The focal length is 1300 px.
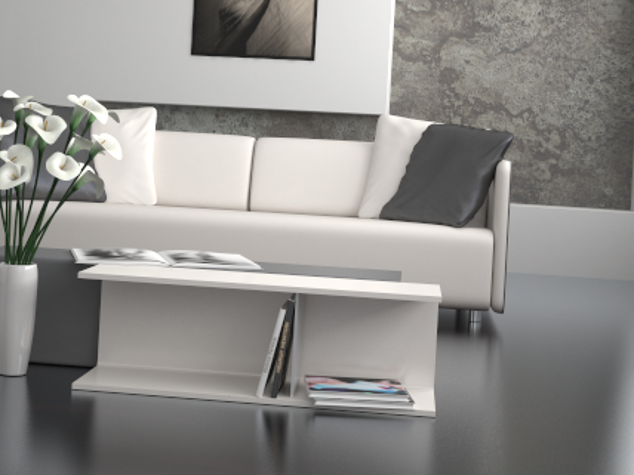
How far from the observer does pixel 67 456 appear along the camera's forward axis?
9.23 feet

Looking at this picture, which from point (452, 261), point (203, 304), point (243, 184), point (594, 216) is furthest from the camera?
point (594, 216)

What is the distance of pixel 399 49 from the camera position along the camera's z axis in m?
7.86

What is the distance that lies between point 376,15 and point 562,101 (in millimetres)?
1221

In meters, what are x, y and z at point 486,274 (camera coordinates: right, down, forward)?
(0.67, 0.14, 5.25)

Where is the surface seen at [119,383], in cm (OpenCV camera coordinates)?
(-54, 39, 355)

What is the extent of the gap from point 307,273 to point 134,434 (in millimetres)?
937

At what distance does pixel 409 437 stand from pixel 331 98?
15.2 ft

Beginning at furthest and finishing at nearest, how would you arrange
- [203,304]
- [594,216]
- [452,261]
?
[594,216], [452,261], [203,304]

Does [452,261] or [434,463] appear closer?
[434,463]

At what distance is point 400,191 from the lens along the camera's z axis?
5610 mm

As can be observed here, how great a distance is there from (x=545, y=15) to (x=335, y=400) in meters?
4.83

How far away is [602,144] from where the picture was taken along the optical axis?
25.5 ft

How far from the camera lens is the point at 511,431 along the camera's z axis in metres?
3.35

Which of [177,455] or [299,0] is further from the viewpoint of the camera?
[299,0]

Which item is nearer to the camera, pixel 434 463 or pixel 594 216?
pixel 434 463

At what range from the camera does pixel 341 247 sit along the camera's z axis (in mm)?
5276

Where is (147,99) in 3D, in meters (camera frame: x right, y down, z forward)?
(-1.02, -0.83, 7.77)

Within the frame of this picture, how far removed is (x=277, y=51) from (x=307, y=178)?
1.99 meters

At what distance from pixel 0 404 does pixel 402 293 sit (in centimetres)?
106

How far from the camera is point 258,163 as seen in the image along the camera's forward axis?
5.90m

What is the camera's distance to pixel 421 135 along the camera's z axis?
19.0 feet

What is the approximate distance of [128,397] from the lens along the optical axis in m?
3.46
